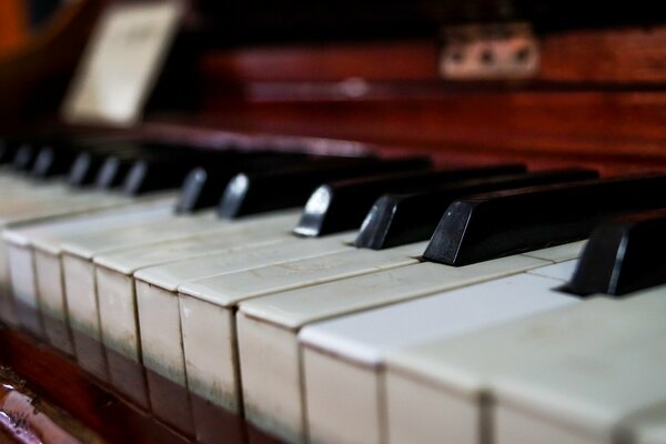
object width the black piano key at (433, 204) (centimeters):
1.2
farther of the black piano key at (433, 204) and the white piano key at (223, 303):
black piano key
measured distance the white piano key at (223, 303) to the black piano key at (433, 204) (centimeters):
7.8
